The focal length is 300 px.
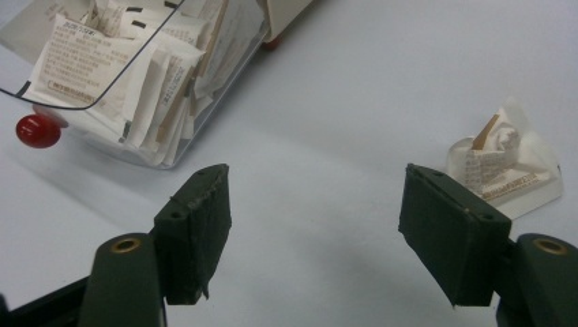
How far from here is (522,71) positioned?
184mm

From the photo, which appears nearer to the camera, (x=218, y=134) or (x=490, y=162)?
(x=490, y=162)

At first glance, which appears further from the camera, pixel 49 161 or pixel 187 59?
pixel 49 161

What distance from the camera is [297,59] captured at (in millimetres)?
209

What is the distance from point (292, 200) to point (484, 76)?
5.70 inches

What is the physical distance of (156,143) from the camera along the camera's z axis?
14.8 centimetres

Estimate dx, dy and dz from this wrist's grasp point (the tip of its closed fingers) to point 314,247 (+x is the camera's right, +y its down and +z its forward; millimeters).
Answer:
(3, 32, 23)

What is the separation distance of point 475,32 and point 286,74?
0.138 metres

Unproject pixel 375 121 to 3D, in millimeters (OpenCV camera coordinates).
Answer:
(50, -24, 171)

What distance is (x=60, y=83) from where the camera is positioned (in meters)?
0.145

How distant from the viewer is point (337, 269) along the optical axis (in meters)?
0.129

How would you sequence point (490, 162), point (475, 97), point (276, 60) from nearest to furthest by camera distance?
point (490, 162) → point (475, 97) → point (276, 60)

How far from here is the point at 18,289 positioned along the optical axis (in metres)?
0.140

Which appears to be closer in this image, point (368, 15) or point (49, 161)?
point (49, 161)

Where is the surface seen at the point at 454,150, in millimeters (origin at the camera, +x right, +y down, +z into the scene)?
(72, -5, 127)

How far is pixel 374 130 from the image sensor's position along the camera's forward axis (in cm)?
16.8

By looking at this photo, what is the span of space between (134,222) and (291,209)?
0.081 metres

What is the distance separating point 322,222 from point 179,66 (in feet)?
0.342

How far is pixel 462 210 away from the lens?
70mm

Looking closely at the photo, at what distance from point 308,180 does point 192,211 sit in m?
0.091

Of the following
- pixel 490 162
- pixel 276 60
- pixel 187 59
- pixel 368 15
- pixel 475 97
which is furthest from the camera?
pixel 368 15

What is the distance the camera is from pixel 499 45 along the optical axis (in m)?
0.199

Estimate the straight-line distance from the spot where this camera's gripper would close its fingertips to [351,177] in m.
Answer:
0.047

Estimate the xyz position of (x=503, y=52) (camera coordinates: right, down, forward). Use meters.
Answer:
(0.142, -0.073, 0.195)

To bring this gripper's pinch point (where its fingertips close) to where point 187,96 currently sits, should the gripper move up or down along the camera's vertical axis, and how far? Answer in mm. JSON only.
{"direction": "up", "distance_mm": 42}

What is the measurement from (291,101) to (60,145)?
14.8 centimetres

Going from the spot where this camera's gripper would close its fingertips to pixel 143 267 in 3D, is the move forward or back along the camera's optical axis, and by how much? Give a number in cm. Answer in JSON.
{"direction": "back", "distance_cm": 5.5}
